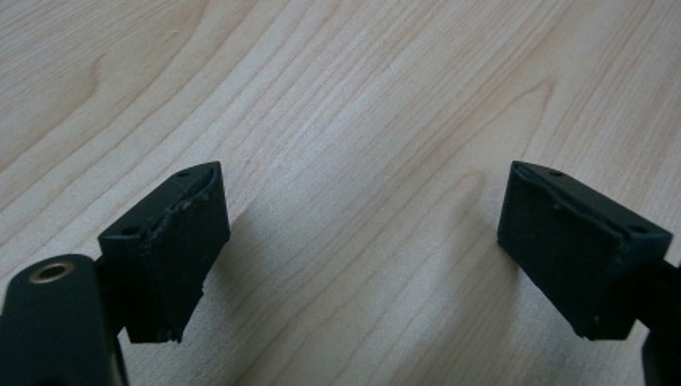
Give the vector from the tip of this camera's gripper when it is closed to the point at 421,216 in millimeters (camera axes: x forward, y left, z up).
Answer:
(-9, -14, 0)

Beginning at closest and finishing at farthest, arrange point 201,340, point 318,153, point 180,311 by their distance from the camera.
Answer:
point 180,311, point 201,340, point 318,153

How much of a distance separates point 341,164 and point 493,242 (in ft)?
0.167

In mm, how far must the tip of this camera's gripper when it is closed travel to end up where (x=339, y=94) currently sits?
43

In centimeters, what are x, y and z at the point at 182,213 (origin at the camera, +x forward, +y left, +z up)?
(7.2, 3.2, -0.4)

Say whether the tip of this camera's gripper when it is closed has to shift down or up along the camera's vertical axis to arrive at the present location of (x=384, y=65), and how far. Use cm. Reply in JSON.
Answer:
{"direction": "up", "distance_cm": 5.3}

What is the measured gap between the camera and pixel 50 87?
0.123 meters

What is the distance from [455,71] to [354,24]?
0.142 feet

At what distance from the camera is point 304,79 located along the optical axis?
0.124m

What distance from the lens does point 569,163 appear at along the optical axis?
11.1 cm

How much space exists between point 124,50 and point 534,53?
15.4 centimetres

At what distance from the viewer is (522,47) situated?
0.131 meters

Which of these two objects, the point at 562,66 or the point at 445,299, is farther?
the point at 562,66

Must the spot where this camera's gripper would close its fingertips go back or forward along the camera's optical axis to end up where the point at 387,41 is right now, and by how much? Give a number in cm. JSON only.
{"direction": "forward", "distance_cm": 1.9}

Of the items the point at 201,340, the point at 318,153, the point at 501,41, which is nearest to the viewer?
the point at 201,340

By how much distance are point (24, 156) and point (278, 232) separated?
3.47 inches

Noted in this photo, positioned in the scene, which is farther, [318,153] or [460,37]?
[460,37]

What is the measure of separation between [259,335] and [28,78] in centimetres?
12.5

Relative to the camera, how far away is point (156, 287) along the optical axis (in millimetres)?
63

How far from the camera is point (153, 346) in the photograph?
9.0cm

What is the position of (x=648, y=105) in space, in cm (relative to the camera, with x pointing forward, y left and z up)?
(12.0, -10.7, 3.0)

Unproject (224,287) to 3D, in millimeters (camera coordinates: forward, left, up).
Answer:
(96, 32, -26)

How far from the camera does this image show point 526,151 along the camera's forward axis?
11.2cm

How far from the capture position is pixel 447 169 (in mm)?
110

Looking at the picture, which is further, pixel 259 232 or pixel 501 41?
pixel 501 41

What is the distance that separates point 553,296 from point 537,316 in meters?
0.024

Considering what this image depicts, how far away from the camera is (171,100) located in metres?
0.121
